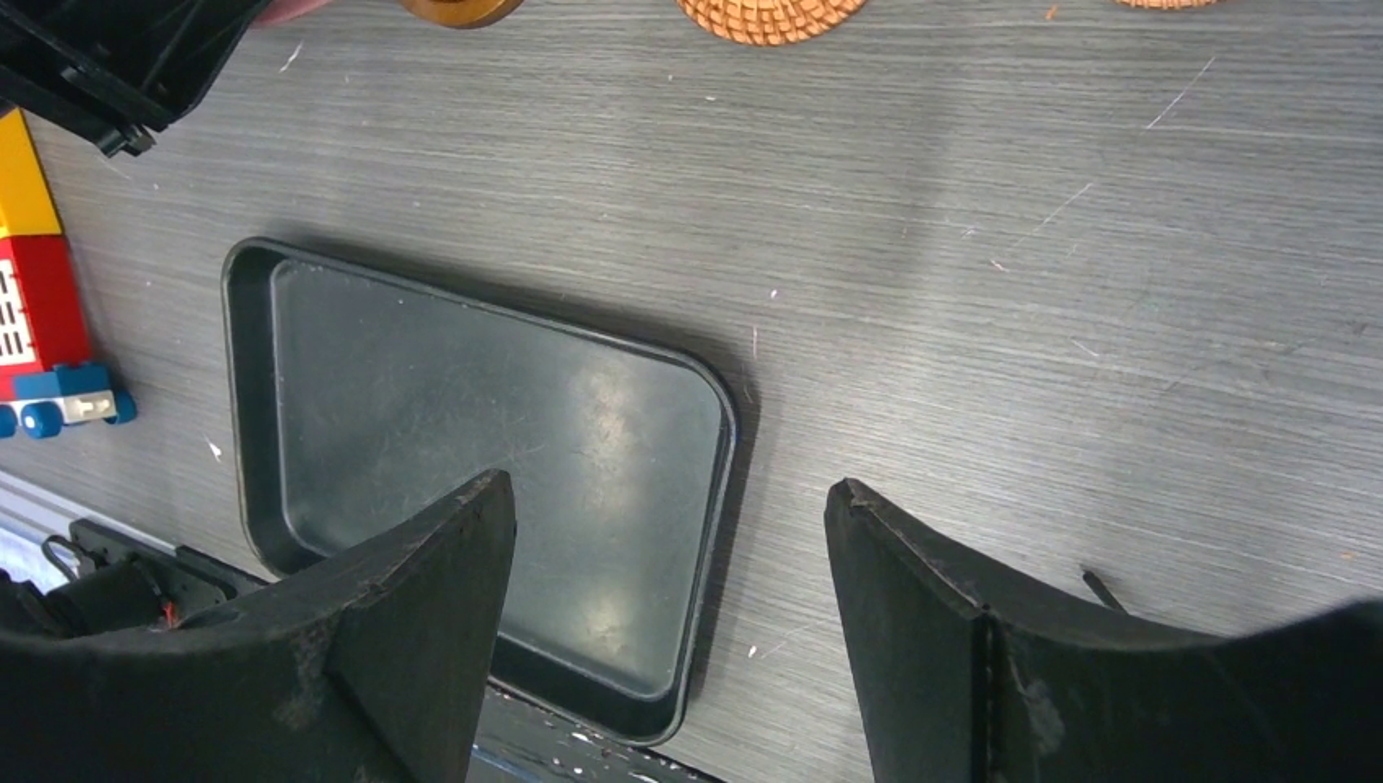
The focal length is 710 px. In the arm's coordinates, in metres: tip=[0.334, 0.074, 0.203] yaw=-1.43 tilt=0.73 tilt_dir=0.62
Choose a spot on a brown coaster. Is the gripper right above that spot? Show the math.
Brown coaster: at (775, 31)
Where the gripper would land: (834, 345)
Error right in the picture ≈ -0.029 m
Error up in the picture ≈ 0.131 m
Picture right, in the arm's axes = (cos(yaw), sin(yaw)) = (cos(-1.43), sin(-1.43)) = (0.140, -0.990)
Picture up, in the arm's axes = (-sin(yaw), cos(yaw)) = (0.990, 0.140)
Move = error right × picture right + error up × picture up = -0.029 × (0.140, -0.990) + 0.131 × (0.990, 0.140) = (0.126, 0.047) m
Goal = tip + move = (0.334, 0.074) + (0.126, 0.047) = (0.460, 0.121) m
Distance to move = √(0.126² + 0.047²) = 0.134 m
Lined up (within 0.02 m)? 0.134 ≥ 0.02, so no
